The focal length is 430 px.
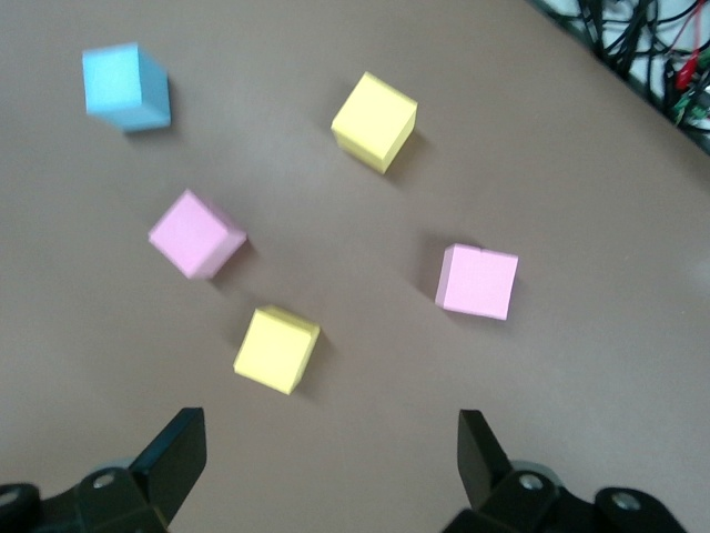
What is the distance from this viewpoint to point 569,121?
461 mm

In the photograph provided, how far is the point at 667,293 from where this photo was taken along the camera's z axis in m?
0.453

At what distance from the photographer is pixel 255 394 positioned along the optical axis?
485mm

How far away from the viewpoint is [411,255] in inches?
18.62

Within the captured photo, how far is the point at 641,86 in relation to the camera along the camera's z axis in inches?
18.26

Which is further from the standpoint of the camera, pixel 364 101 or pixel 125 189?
pixel 125 189

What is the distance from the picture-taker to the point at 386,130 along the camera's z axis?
16.24 inches

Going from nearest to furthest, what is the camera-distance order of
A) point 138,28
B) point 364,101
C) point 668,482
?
1. point 364,101
2. point 668,482
3. point 138,28

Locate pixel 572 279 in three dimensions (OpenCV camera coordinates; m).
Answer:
(0.231, 0.009, 0.460)

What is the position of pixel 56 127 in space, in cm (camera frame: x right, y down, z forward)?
(-35.9, -17.1, 50.5)

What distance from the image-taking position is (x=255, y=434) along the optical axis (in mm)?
485

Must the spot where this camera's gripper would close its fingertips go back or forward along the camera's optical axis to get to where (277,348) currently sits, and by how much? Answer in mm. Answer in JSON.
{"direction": "forward", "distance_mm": 258}

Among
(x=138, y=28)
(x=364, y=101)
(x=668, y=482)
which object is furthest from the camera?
(x=138, y=28)

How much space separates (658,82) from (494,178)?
0.204 metres

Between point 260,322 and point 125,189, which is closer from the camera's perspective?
point 260,322

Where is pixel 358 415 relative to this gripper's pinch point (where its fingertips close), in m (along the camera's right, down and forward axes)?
(0.011, 0.098, 0.312)

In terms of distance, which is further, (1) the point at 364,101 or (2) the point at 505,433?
(2) the point at 505,433

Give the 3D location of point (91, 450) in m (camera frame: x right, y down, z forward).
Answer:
(-0.313, 0.210, 0.500)

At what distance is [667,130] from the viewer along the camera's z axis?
1.490 feet

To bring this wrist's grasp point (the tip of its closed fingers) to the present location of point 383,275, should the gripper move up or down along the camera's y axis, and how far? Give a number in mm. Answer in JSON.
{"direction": "up", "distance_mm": 57}

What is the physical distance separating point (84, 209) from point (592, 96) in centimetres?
58.8

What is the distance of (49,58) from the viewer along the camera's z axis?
0.506 meters

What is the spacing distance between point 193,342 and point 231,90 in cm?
29.2

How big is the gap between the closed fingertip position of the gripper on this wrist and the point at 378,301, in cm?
31.4

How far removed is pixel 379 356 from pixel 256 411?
0.153m

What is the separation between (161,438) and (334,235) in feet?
1.201

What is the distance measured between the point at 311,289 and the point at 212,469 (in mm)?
236
